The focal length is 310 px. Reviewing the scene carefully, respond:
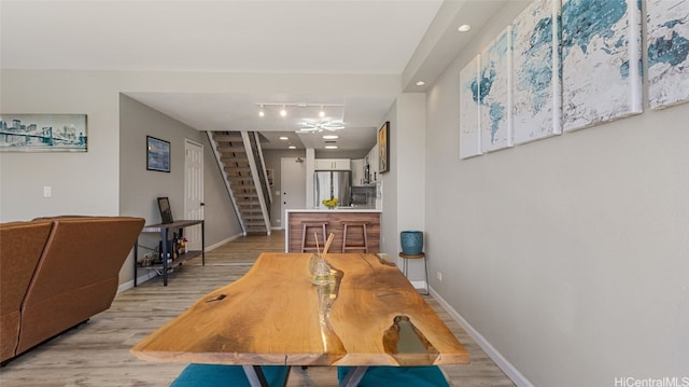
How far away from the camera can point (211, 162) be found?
22.2 feet

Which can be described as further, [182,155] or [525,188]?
[182,155]

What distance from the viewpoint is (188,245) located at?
5.79m

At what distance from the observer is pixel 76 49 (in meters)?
3.24

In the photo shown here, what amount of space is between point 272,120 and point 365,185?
3.87 metres

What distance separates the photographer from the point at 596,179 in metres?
1.35

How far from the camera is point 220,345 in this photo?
0.90 meters

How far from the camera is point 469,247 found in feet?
8.57

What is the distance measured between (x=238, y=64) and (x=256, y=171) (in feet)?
13.5

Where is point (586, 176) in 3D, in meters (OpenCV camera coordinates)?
(1.10, -0.08, 1.40)

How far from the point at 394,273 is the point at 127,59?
12.4ft

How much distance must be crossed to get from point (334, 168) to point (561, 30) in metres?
7.37

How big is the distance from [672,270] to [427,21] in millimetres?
2392

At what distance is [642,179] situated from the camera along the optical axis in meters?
1.15

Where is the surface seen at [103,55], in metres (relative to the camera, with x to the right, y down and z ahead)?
(-2.64, -1.51, 3.38)

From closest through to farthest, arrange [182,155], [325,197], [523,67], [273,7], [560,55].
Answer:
[560,55] → [523,67] → [273,7] → [182,155] → [325,197]

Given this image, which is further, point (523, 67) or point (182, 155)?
point (182, 155)

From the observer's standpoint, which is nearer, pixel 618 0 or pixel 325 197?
pixel 618 0

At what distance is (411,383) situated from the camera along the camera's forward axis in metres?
1.14

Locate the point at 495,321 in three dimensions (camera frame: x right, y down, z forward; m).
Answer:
(1.07, 0.91, 2.18)

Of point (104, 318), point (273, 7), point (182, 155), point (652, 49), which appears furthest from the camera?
point (182, 155)

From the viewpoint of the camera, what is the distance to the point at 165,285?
4.02m

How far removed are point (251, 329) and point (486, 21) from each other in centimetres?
252
